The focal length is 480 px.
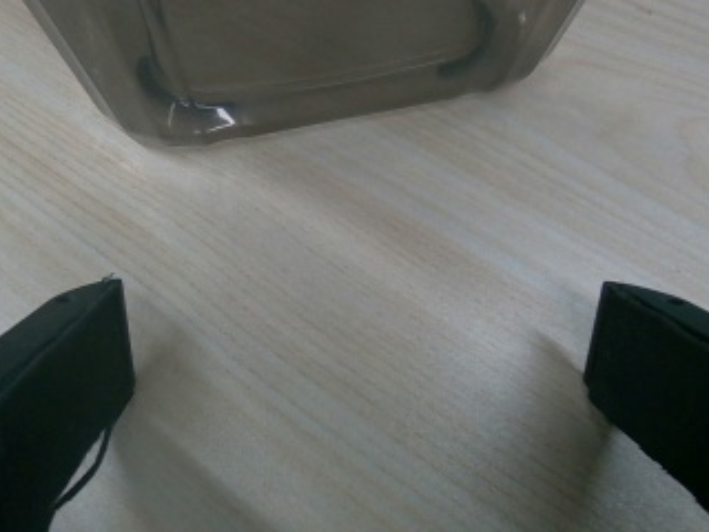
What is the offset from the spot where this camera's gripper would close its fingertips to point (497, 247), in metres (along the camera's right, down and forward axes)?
(0.034, -0.011, 0.002)

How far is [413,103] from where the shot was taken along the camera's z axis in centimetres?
13.4

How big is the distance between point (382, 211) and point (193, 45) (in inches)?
3.07

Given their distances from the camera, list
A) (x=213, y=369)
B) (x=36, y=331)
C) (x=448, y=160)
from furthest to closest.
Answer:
(x=448, y=160)
(x=213, y=369)
(x=36, y=331)

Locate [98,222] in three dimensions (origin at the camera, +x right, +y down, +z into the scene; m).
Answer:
(-0.061, -0.010, 0.111)

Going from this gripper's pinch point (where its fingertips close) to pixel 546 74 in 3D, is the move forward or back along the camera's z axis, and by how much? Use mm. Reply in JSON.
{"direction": "forward", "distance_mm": 30}

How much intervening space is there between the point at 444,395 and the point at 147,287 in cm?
6.8

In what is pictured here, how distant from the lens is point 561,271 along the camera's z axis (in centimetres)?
11.3

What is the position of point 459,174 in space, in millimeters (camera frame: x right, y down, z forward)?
(26, -23, 124)

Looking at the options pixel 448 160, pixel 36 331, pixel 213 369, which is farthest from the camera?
pixel 448 160

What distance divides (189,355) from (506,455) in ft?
0.214

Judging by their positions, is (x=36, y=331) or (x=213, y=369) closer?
(x=36, y=331)

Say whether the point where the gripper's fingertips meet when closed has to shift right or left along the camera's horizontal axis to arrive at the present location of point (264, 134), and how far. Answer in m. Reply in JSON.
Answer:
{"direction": "left", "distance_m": 0.023}

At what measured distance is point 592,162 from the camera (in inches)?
5.06

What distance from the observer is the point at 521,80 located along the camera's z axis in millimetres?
141

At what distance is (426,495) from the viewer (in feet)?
0.293

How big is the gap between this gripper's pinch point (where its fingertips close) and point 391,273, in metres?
0.010

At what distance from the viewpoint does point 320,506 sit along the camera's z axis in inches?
3.42

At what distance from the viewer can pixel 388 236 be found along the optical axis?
0.114 m

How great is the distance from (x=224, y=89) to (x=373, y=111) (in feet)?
0.136

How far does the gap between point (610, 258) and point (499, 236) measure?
0.025 meters

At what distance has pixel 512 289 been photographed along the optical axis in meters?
0.110

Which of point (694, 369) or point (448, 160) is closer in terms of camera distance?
point (694, 369)

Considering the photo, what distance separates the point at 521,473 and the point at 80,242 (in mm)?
106

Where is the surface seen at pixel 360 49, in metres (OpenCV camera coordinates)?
(0.001, -0.063, 0.141)

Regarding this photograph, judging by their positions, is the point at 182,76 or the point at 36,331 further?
the point at 182,76

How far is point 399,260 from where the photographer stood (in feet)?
0.365
